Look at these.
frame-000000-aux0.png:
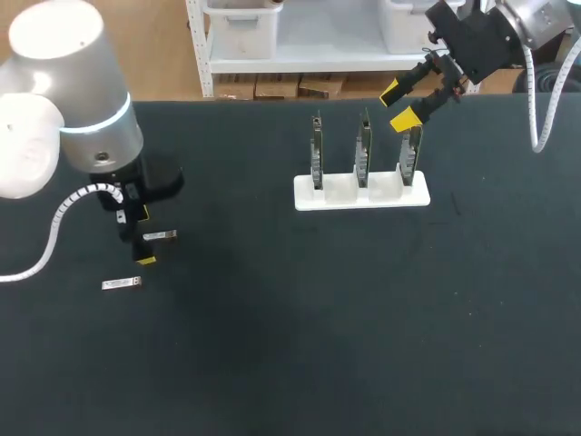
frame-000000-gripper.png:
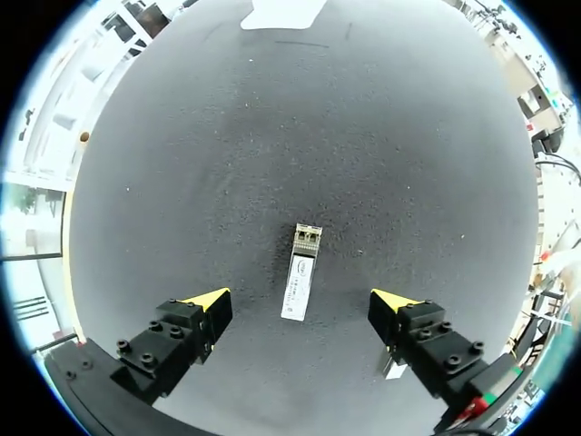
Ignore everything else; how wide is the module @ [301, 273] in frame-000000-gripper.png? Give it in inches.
0.6 in or so.

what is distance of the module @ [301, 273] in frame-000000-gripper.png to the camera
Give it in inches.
It's roughly 4.2 in from the lens.

